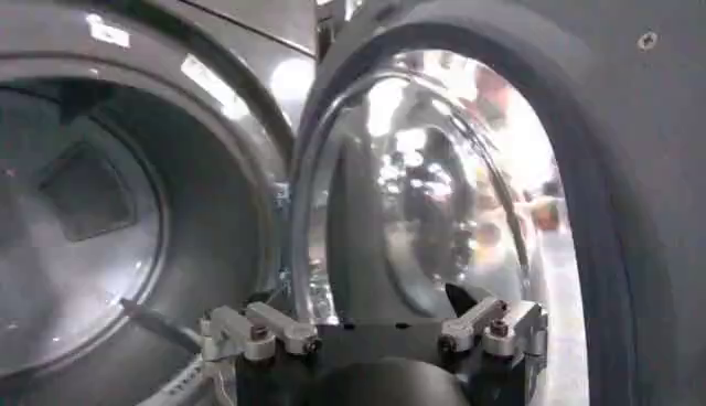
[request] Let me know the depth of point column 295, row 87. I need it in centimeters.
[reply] Estimated at 59.7 centimeters.
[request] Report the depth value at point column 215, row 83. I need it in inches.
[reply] 19.8 inches from the camera.
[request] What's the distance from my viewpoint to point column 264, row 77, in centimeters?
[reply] 54.4 centimeters from the camera.
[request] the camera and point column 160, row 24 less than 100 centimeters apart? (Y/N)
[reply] Y
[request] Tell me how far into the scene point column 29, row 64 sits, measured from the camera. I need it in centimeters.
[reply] It's 34.9 centimeters away.
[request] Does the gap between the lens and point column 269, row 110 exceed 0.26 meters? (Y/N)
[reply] Y
